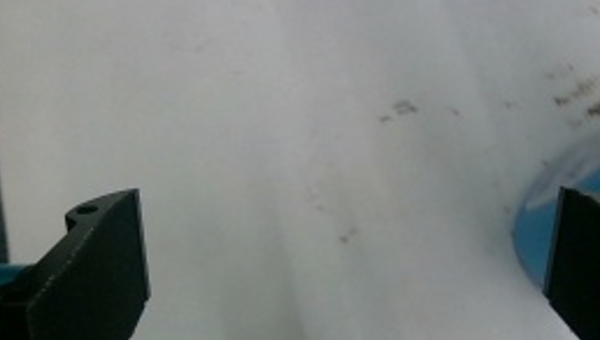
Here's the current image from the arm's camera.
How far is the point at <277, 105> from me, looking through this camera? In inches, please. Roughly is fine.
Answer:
approx. 8 inches
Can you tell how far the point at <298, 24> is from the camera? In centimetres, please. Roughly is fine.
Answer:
approx. 22 centimetres
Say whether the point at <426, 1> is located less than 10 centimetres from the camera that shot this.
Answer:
no
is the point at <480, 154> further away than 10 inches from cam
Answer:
no
